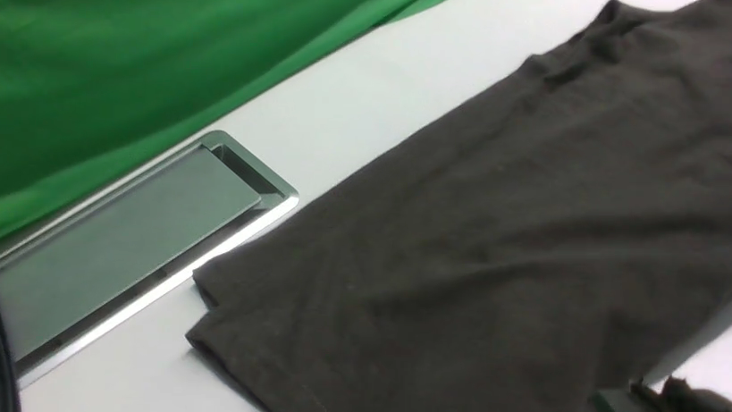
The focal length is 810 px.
**Question:** How far apart are the point at column 420, row 302 and the point at column 380, row 113 in real space, point to point? (in centimetres)
**Answer:** 19.0 cm

**Question:** The point at column 276, row 81 from the point at column 490, row 105, distance? (in centimetres)
**Answer:** 18.2 cm

**Question:** What's the depth of the point at column 193, row 64 in this frame? (in centimetres)
**Answer:** 62.9 cm

**Question:** Range to the point at column 490, row 105? (in centimetres)
**Answer:** 62.0 cm

**Question:** What distance separates the point at column 193, row 64 from the point at column 157, row 177? (in centimetres)
**Answer:** 9.2 cm

